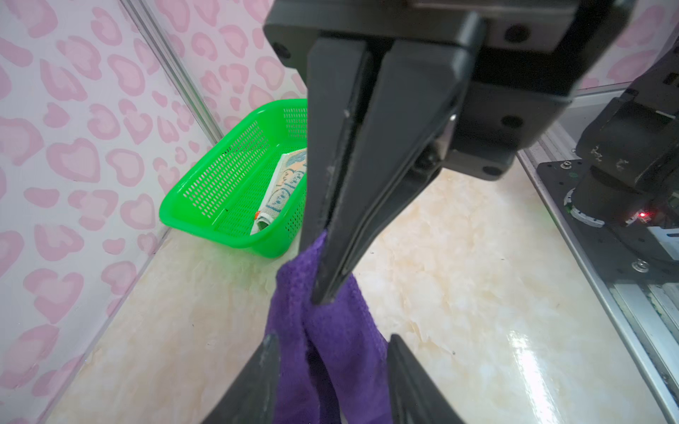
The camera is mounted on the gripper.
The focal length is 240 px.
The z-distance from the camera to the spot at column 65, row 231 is 38.8 centimeters.
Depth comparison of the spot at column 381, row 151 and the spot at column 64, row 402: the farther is the spot at column 64, row 402.
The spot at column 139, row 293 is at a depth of 43.3 centimeters.
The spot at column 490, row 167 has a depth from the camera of 9.8 centimeters.
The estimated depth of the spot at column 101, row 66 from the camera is 44.6 centimeters.
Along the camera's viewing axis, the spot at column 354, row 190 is 7.4 centimeters out.
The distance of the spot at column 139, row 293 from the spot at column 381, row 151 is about 53.7 centimeters.
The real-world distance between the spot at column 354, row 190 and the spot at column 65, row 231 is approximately 54.4 centimeters.
